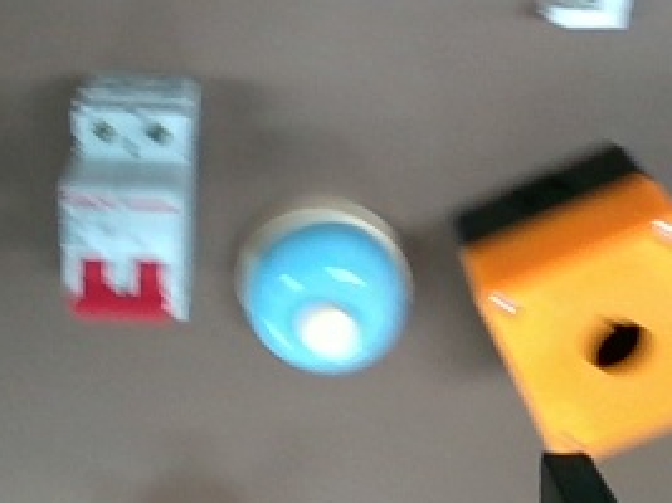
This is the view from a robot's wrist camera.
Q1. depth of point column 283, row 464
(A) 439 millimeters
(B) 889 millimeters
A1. A

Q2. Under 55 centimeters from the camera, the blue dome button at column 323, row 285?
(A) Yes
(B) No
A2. A

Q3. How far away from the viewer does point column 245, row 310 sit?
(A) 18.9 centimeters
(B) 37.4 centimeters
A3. B

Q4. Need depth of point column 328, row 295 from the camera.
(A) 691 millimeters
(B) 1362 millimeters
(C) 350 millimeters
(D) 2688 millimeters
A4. C

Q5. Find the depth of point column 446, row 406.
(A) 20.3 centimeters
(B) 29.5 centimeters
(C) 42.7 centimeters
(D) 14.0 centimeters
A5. C

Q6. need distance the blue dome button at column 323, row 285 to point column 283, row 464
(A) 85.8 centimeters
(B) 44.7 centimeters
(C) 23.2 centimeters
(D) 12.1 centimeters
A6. D

